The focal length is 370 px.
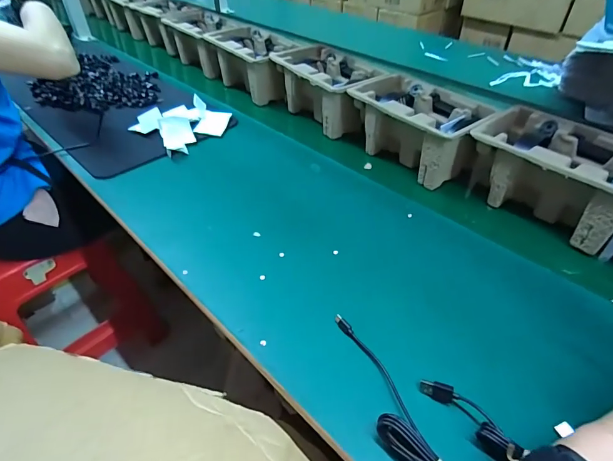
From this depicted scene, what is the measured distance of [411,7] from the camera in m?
1.883

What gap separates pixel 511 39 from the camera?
1865mm

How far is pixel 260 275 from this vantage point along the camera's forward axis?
18.64 inches

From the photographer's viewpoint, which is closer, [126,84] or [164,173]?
[164,173]

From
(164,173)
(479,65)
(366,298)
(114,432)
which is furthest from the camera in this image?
(479,65)

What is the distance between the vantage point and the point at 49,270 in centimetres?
88.6

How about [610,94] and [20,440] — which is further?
[610,94]

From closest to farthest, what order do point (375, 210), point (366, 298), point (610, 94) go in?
point (366, 298), point (375, 210), point (610, 94)

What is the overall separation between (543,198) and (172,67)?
1.050m

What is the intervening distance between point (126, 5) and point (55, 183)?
688 millimetres

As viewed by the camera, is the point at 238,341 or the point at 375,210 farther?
the point at 375,210

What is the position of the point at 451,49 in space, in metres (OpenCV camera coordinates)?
(0.448, -0.558, 1.147)

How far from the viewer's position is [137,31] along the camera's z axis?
120.4 centimetres

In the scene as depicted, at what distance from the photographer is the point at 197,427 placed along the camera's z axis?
0.391 meters

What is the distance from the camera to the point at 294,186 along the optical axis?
618 mm

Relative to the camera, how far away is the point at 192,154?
2.290 ft

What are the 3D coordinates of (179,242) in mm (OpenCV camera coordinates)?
(-177, 17, 518)

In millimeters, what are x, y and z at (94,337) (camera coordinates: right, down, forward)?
(-587, 297, 1029)

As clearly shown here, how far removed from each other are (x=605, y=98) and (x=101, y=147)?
0.981 meters

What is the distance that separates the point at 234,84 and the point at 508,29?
5.394 ft

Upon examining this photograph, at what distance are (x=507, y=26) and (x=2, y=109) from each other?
2.110 m

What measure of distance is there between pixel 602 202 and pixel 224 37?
33.02 inches

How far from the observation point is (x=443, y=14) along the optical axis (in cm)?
205.0
